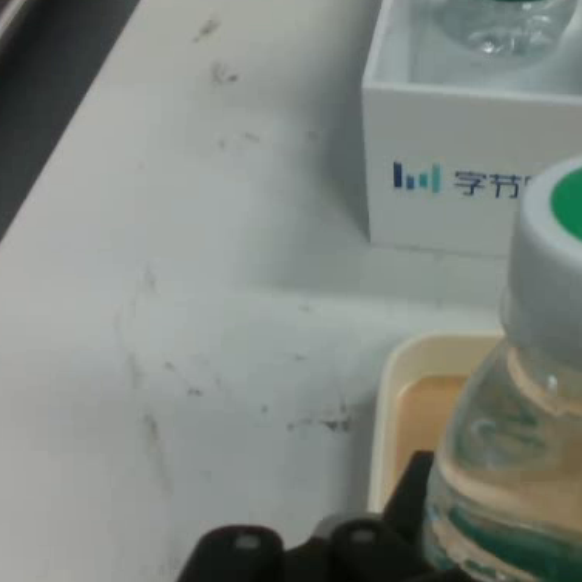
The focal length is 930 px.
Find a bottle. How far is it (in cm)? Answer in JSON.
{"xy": [511, 2], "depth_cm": 42.1}
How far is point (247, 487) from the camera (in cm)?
31.6
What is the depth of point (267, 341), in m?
0.353
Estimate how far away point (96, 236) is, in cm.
38.8
